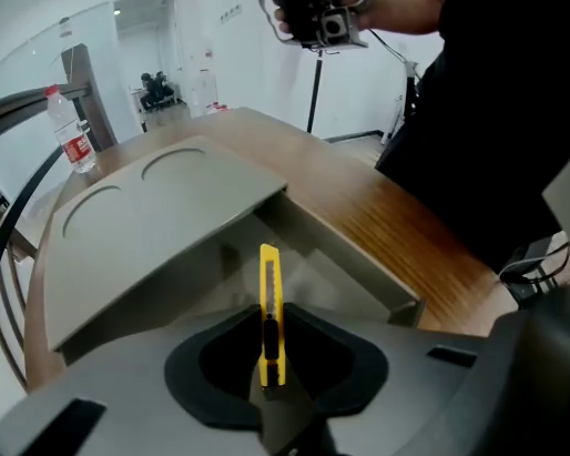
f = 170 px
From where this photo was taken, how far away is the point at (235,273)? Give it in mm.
Depth: 172 mm.
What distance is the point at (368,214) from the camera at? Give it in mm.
Maybe 262 mm.
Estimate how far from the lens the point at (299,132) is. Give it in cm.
Roughly 44.4 cm from the viewpoint.
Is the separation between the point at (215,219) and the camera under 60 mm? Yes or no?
No
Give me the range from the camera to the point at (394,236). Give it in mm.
Estimated at 239 mm.
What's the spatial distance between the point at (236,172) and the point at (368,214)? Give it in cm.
Just about 21.3 cm.
